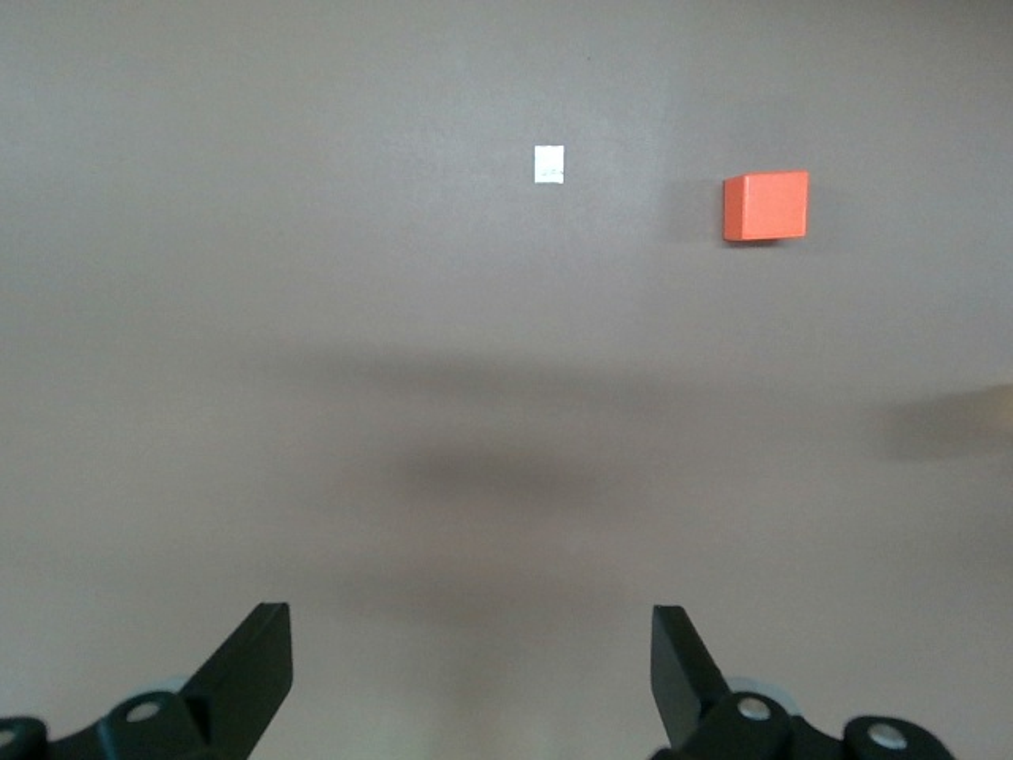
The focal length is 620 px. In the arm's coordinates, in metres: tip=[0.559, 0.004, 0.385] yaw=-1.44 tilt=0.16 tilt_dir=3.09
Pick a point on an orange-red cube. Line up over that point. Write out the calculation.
Orange-red cube: pixel (768, 201)
Spot straight below the gripper: (511, 349)
Gap right in the image ~ 0.200 m
Gap up in the image ~ 0.119 m
Image right, in the arm's axes = (cos(yaw), sin(yaw)) = (cos(-1.44), sin(-1.44)) = (0.130, -0.991)
Image up, in the arm's axes = (-sin(yaw), cos(yaw)) = (0.991, 0.130)
Move = gap right * image right + gap up * image up = 0.200 * (0.130, -0.991) + 0.119 * (0.991, 0.130) = (0.144, -0.183) m
Target = tip + move = (0.559, 0.004) + (0.144, -0.183) = (0.703, -0.179) m
Distance to move = sqrt(0.144**2 + (-0.183)**2) = 0.233 m
Lined up already (within 0.02 m)? 0.233 >= 0.02, so no
